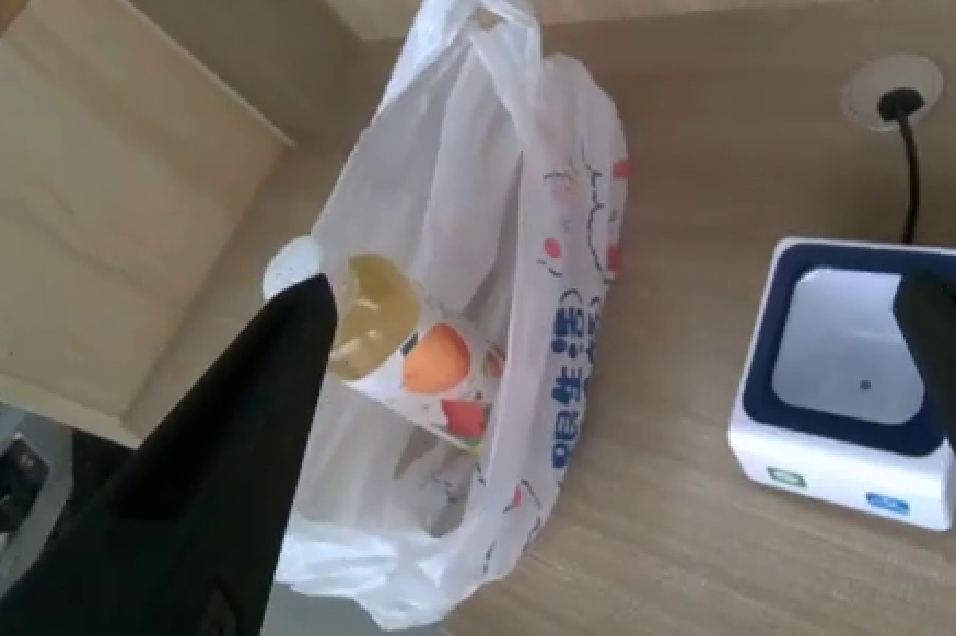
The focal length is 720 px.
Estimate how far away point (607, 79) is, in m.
0.58
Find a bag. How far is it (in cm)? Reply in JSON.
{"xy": [480, 191], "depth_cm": 52.4}
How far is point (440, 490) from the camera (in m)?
0.45
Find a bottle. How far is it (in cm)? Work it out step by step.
Position in the image: (412, 355)
Opposite edges: (383, 402), (439, 306)
Span in pixels = √((439 - 383)² + (402 - 306)²) = 111 px
True span ≈ 6.0 cm
Depth = focal length · true span / span in pixels = 720 · 6.0 / 111 = 38.9 cm
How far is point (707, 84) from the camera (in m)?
0.54
